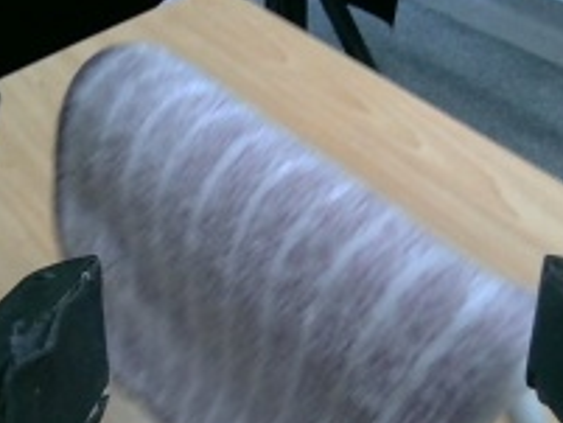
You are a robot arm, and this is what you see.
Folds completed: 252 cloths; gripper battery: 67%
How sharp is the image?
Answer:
The image is rather blurry and lacks fine detail.
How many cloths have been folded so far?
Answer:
252 cloths have been folded so far.
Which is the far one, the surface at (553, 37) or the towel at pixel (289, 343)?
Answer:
the surface at (553, 37)
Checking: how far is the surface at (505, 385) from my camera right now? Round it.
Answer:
10 cm
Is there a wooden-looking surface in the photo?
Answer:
Yes, there is.
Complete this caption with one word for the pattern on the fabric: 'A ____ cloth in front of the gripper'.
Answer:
Striped
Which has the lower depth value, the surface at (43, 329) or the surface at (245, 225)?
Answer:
the surface at (43, 329)
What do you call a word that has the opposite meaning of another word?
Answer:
An antonym
